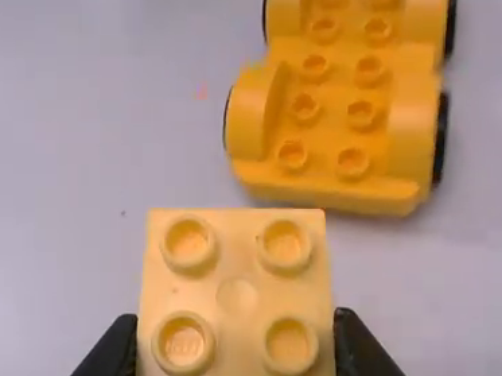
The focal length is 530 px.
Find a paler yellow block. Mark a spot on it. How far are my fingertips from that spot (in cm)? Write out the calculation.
Where the fingertips would meet: at (234, 342), depth ≈ 9.5 cm
Paler yellow block: at (236, 368), depth ≈ 8.4 cm
Forward = object depth - fingertip depth = 8.4 - 9.5 = -1.1 cm
Right of the fingertips ≈ 0.0 cm
Down from the fingertips ≈ 0.0 cm
Total distance = √(forward² + right² + down²) = √((-1.1)² + 0.0² + 0.0²) = 1.1 cm
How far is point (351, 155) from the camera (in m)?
0.139
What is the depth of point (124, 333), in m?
0.085
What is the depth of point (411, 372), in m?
0.127
